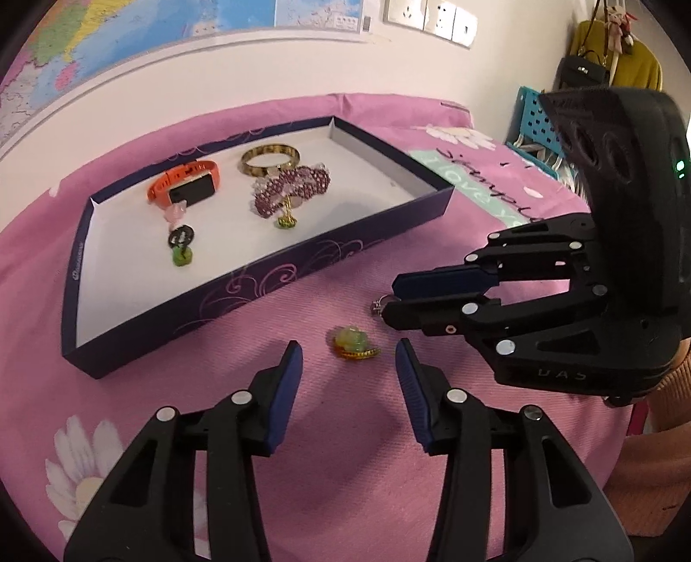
the spot at column 383, row 160 ↔ the spot at column 182, row 87 distance (centimeters)	27
depth at the spot at column 182, row 87 (centimeters)	21
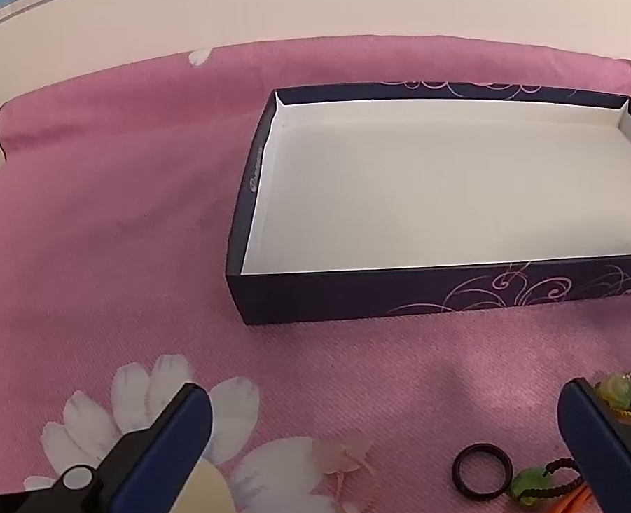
the spot at column 252, row 12 ↔ the spot at column 114, row 122 distance (centimeters)	17
depth at the spot at column 144, row 373 (centimeters)	18
